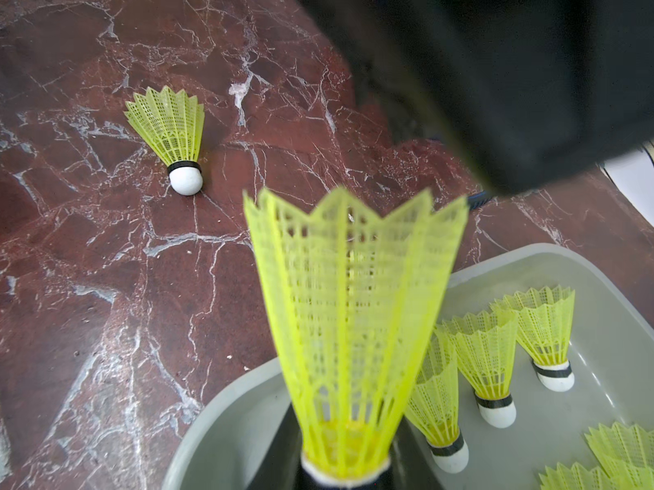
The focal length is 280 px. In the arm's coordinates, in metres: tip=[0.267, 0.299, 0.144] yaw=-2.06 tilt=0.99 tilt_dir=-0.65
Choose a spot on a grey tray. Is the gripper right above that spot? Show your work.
Grey tray: at (632, 385)
Spot straight below the gripper: (301, 402)
Error right in the picture ~ 0.276 m
Error up in the picture ~ 0.014 m
Picture right, in the arm's axes = (cos(yaw), sin(yaw)) = (cos(-2.06), sin(-2.06)) = (-0.470, -0.883)
Picture up, in the arm's axes = (-sin(yaw), cos(yaw)) = (0.883, -0.470)
Move = error right * picture right + error up * picture up = 0.276 * (-0.470, -0.883) + 0.014 * (0.883, -0.470) = (-0.117, -0.250) m
Target = tip + move = (0.267, 0.299) + (-0.117, -0.250) = (0.150, 0.049) m
Distance to move = sqrt((-0.117)**2 + (-0.250)**2) = 0.276 m
Lined up (within 0.02 m)? 0.276 >= 0.02, so no
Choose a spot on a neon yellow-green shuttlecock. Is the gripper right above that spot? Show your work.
Neon yellow-green shuttlecock: at (649, 460)
Spot straight below the gripper: (301, 402)
Error right in the picture ~ 0.268 m
Error up in the picture ~ -0.034 m
Picture right, in the arm's axes = (cos(yaw), sin(yaw)) = (cos(-2.06), sin(-2.06)) = (-0.470, -0.883)
Picture up, in the arm's axes = (-sin(yaw), cos(yaw)) = (0.883, -0.470)
Move = error right * picture right + error up * picture up = 0.268 * (-0.470, -0.883) + (-0.034) * (0.883, -0.470) = (-0.156, -0.221) m
Target = tip + move = (0.267, 0.299) + (-0.156, -0.221) = (0.111, 0.078) m
Distance to move = sqrt((-0.156)**2 + (-0.221)**2) = 0.271 m
Lined up (within 0.02 m)? 0.271 >= 0.02, so no
